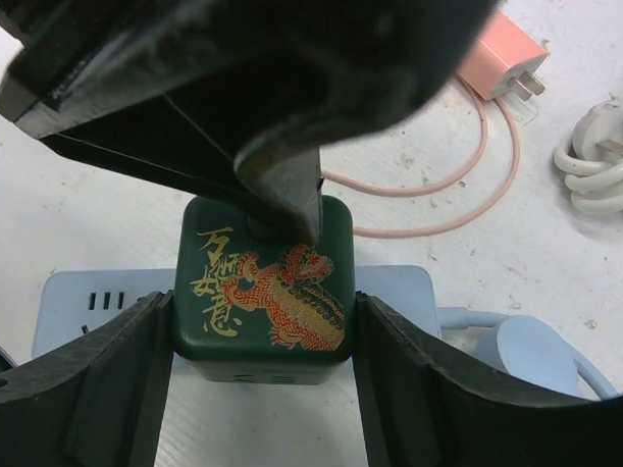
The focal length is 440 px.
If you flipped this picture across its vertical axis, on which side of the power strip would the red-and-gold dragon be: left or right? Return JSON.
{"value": "left"}
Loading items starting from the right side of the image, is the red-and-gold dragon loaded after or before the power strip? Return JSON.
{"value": "before"}
